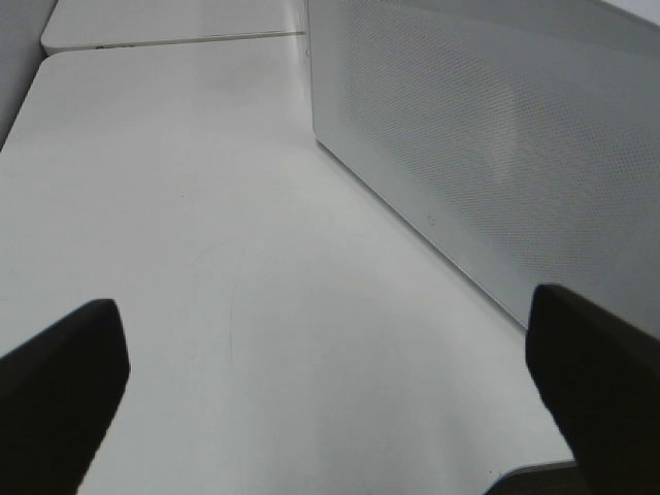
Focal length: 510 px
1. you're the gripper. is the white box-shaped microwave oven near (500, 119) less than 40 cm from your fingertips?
Yes.
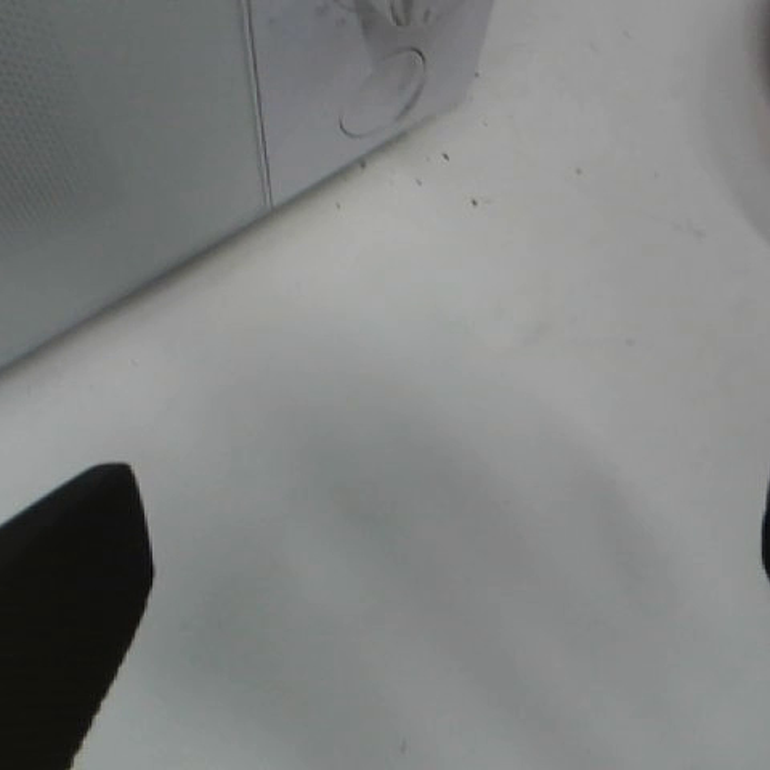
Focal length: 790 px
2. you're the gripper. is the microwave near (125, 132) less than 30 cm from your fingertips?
Yes.
